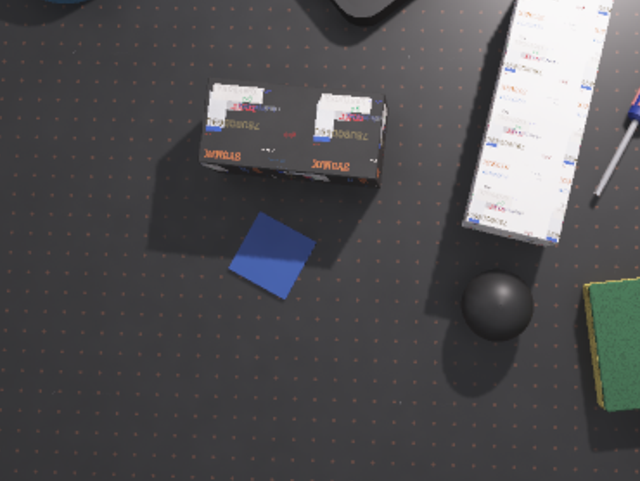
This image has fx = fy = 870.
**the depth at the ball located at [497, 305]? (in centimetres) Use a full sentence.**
The ball located at [497, 305] has a depth from the camera of 65.1 centimetres.

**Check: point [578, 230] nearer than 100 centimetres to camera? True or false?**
True

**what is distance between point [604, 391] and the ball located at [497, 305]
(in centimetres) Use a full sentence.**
A straight line from point [604, 391] to the ball located at [497, 305] would be 11.1 centimetres long.

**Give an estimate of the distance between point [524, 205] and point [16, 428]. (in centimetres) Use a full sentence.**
Taking depth into account, point [524, 205] and point [16, 428] are 45.4 centimetres apart.

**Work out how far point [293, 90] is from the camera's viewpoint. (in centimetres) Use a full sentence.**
The range from the camera to point [293, 90] is 66.2 centimetres.

